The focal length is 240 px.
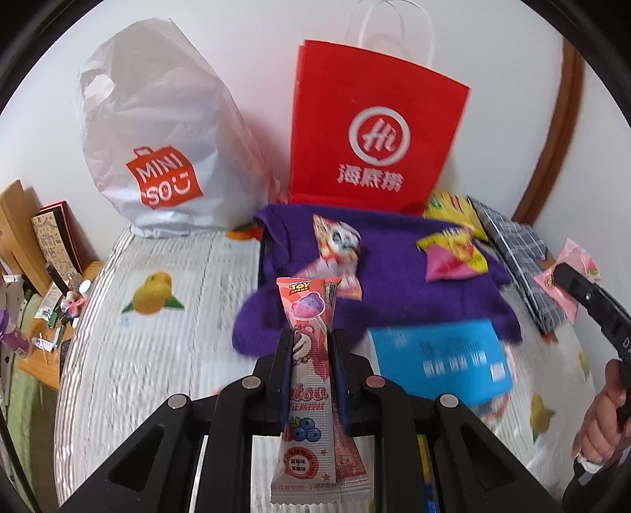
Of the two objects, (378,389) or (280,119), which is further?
(280,119)

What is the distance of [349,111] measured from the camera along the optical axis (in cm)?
24.7

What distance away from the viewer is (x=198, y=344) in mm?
220

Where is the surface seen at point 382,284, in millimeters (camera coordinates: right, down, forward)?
(91, 13, 300)

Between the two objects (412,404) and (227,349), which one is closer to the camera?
(412,404)

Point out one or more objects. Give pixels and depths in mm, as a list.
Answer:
- MINISO plastic bag (157, 150): 204 mm
- red Haidilao paper bag (375, 138): 275 mm
- panda-print packet (338, 244): 256 mm
- yellow-and-pink packet (452, 257): 298 mm
- tabletop (157, 347): 208 mm
- purple towel (393, 260): 333 mm

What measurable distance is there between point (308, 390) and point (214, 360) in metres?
0.156

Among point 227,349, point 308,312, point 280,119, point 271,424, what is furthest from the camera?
point 280,119

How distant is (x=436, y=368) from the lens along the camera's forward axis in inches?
6.63

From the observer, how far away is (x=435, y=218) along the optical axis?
0.375m

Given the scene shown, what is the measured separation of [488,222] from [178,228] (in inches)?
21.98

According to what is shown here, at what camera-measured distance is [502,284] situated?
0.291m

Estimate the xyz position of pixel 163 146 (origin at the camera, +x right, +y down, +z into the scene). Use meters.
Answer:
(-0.161, -0.140, 0.202)

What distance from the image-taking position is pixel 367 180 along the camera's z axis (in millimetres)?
322

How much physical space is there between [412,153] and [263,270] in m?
0.256

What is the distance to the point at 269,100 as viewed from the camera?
1.042ft

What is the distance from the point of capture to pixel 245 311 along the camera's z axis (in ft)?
0.709

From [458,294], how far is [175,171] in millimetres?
408
